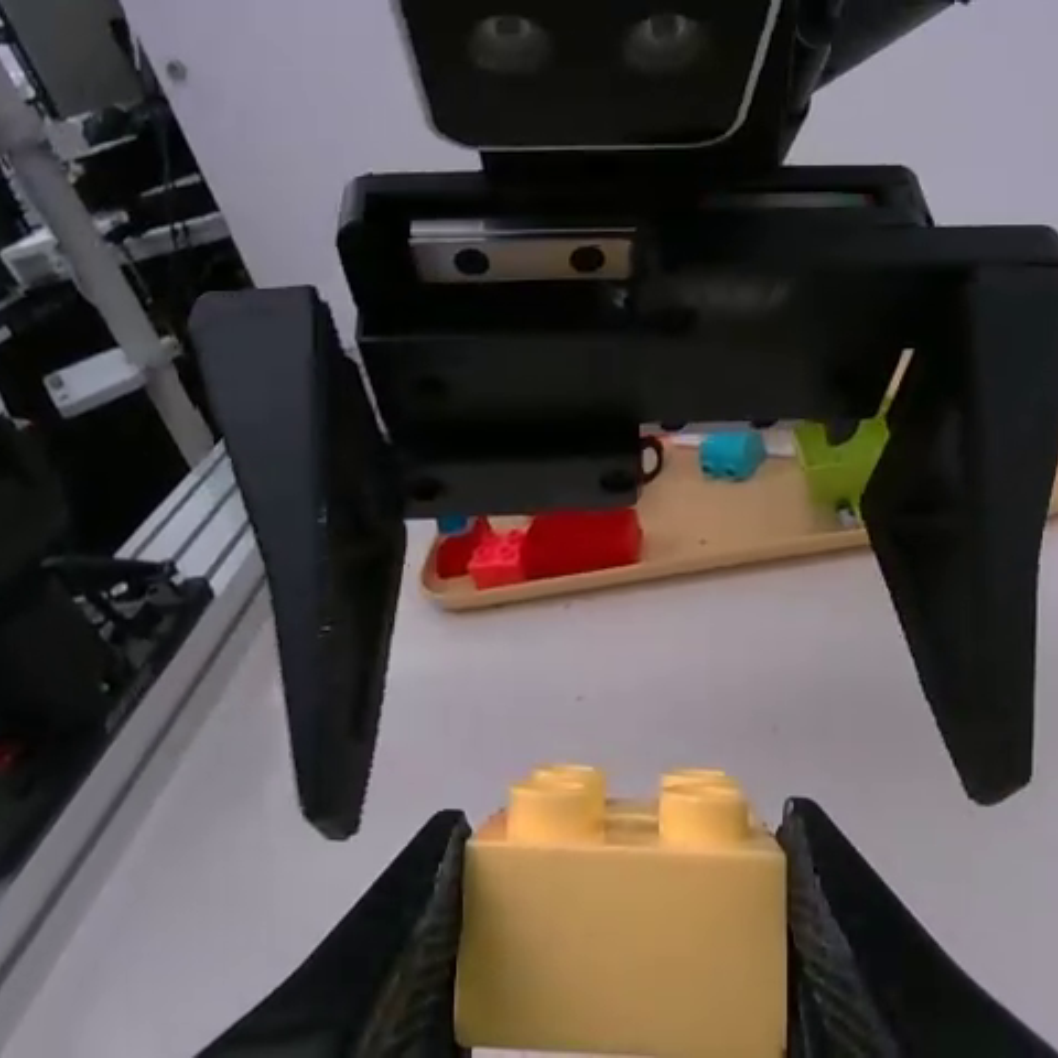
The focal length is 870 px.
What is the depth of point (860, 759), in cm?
34.8
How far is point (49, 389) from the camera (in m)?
1.022
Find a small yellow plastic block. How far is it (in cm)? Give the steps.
Pixel: (622, 920)
Opposite edges: (462, 906), (784, 917)
Size in the image = sqrt((784 - 462)^2 + (917 - 906)^2) = 322 px
Real size ≈ 3.1 cm
Depth = focal length * real size / size in the image = 870 * 3.1 / 322 = 8.4 cm
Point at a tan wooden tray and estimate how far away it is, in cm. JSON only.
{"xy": [699, 523], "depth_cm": 50.9}
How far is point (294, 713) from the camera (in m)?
0.115
